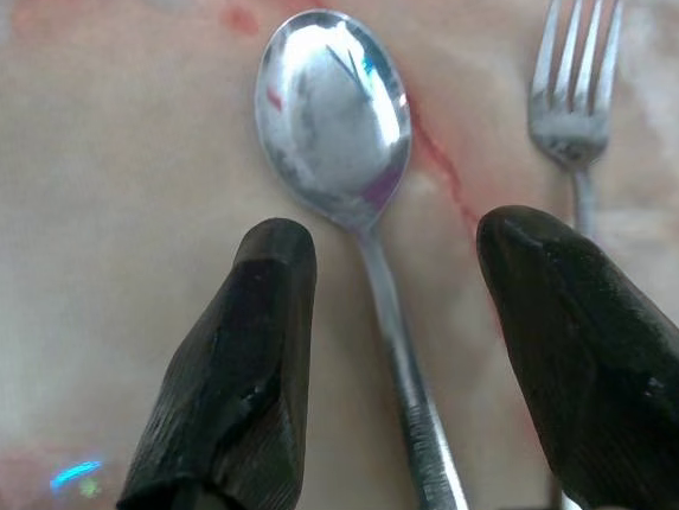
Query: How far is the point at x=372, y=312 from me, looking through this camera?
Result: 0.114 metres
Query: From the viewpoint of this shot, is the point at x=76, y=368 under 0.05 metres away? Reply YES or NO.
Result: NO
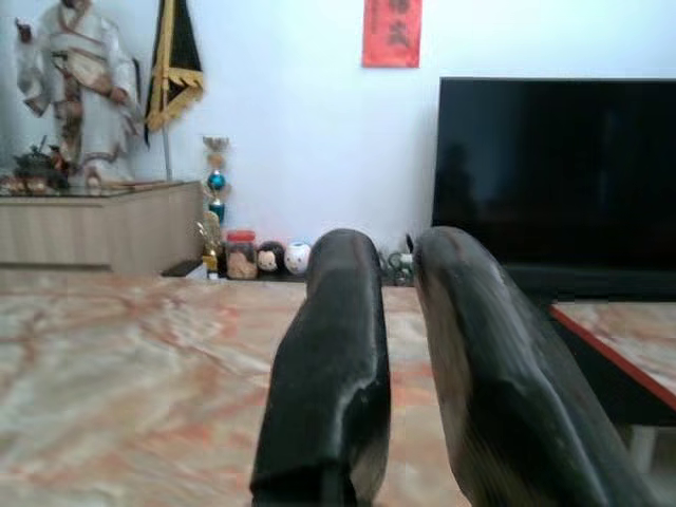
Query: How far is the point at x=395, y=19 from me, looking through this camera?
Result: 1.472 metres
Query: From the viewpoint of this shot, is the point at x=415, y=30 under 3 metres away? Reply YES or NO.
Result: YES
